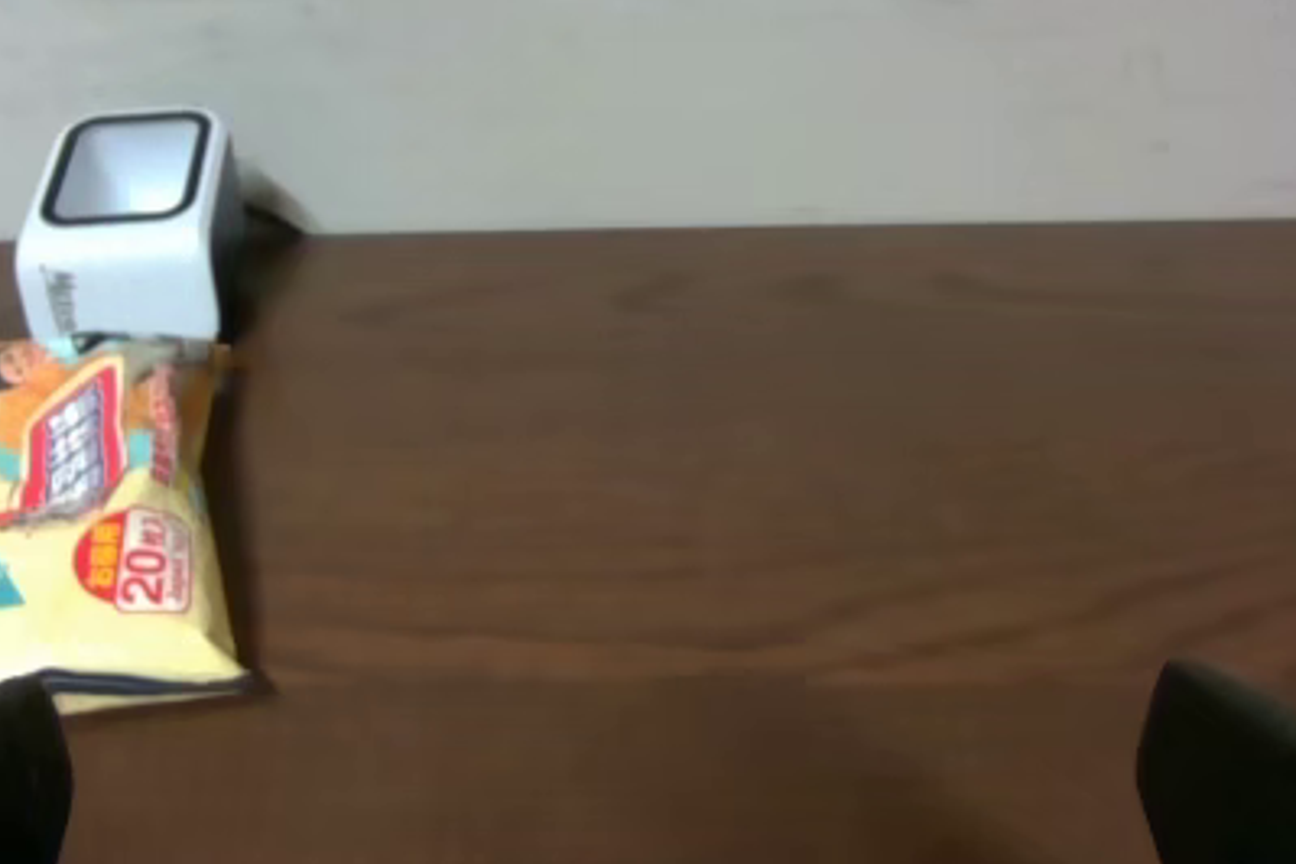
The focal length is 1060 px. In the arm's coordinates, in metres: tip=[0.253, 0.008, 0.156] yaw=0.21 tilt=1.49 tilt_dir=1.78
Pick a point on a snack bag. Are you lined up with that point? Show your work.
Snack bag: pixel (37, 573)
Spot straight below the gripper: below the image
Error right in the image ~ -0.163 m
Error up in the image ~ 0.170 m
Image right, in the arm's axes = (cos(yaw), sin(yaw)) = (cos(0.21), sin(0.21)) = (0.978, 0.208)
Image up, in the arm's axes = (-sin(yaw), cos(yaw)) = (-0.208, 0.978)
Move = error right * image right + error up * image up = -0.163 * (0.978, 0.208) + 0.170 * (-0.208, 0.978) = (-0.195, 0.132) m
New position = tip + move = (0.253, 0.008) + (-0.195, 0.132) = (0.058, 0.140) m
Distance to move = sqrt((-0.195)**2 + 0.132**2) = 0.235 m
Lined up (within 0.02 m)? 0.235 >= 0.02, so no
